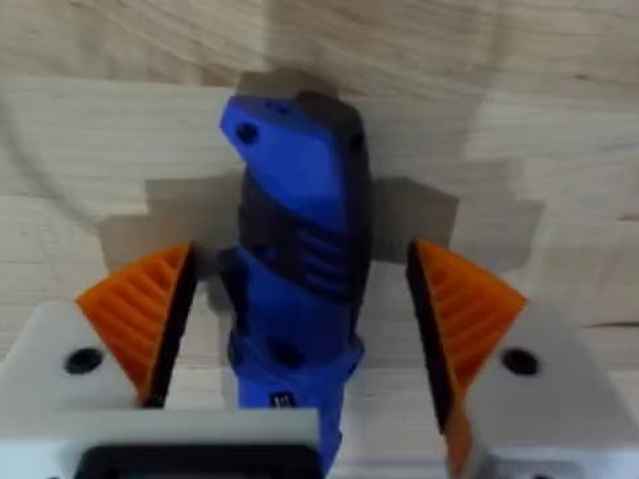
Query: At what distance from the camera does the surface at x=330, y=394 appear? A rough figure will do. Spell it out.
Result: twenty-one centimetres
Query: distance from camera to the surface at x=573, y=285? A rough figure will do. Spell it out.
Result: twenty-three centimetres
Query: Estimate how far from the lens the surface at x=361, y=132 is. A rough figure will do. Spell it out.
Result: sixteen centimetres
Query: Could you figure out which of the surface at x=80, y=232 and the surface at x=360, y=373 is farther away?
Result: the surface at x=360, y=373
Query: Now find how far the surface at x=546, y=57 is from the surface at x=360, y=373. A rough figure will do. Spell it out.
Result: sixteen centimetres
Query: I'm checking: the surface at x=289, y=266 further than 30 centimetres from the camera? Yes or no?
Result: no
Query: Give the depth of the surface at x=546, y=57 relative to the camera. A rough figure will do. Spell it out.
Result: seventeen centimetres
